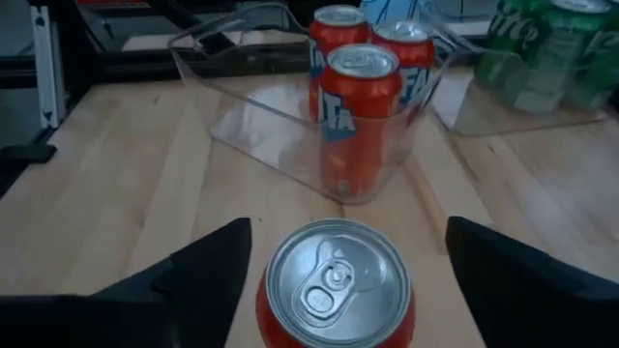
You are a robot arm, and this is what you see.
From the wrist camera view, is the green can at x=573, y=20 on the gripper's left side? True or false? False
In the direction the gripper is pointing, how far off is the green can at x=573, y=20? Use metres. Roughly 0.264 m.
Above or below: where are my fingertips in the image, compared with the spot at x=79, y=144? The fingertips appear below the spot at x=79, y=144 in the image.
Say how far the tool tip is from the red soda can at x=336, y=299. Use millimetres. 26 mm, roughly.
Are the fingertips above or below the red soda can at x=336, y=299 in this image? In the image, the fingertips are above the red soda can at x=336, y=299.
